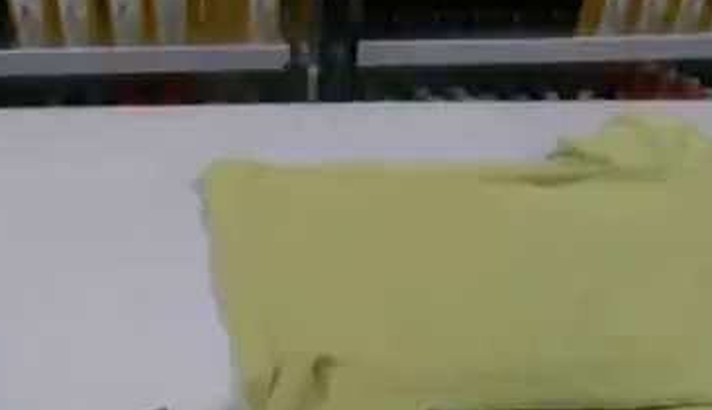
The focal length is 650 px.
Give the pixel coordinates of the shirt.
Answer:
(554, 289)

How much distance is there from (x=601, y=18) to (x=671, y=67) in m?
0.378

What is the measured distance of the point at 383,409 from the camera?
0.257 m

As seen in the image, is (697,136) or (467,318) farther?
(697,136)

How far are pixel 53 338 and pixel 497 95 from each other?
1256 millimetres

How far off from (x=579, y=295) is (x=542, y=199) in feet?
0.362

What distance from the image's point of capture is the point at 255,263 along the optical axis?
0.346m

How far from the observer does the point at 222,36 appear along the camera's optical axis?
1.044m

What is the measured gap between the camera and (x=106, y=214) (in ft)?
1.248

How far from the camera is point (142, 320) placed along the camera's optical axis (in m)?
0.292

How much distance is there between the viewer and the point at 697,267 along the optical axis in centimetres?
39.3

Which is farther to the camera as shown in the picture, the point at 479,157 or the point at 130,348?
the point at 479,157

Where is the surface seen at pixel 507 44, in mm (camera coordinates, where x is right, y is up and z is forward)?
(245, 265, 1157)

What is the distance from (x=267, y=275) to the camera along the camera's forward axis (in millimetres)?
338

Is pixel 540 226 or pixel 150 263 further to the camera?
pixel 540 226

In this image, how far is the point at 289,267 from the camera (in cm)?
34.7

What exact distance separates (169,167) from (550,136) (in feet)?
1.033

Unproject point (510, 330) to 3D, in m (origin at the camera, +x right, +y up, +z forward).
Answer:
(0.073, -0.061, 0.320)
